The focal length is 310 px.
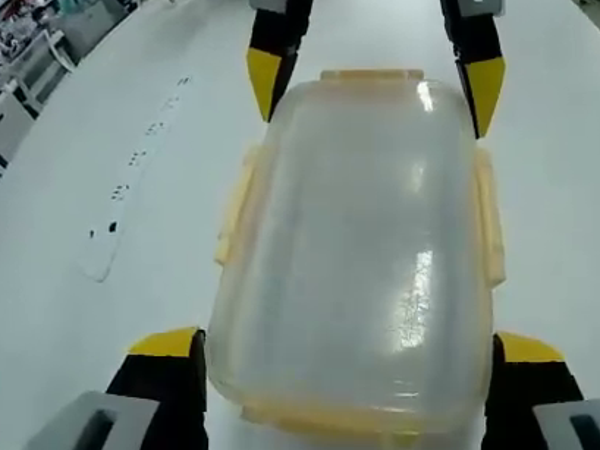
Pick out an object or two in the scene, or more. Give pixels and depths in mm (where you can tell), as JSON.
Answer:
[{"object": "white table", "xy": [588, 268], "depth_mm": 136}, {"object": "clear plastic container", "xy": [354, 239]}]

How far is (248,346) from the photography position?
0.458ft

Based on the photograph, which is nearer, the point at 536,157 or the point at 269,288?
the point at 269,288

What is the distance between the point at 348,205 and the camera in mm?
163

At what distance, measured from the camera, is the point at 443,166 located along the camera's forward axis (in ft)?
0.52

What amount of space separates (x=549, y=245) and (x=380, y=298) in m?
0.12

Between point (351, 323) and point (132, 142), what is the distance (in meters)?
0.32

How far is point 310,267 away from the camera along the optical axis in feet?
0.51

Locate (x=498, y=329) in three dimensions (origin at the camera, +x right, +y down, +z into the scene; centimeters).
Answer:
(11.0, 6.4, 14.4)

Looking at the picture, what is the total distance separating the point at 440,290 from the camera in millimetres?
133

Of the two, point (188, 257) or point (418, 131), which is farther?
point (188, 257)

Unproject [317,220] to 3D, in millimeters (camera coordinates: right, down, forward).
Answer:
(9, -2, 164)

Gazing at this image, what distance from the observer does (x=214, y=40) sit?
0.40 metres

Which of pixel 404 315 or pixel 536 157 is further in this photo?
pixel 536 157

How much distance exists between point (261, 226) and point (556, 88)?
0.985 feet

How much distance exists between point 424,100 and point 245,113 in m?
0.18

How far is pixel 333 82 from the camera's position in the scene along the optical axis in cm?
17.5

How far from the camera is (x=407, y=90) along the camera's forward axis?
16.8 centimetres
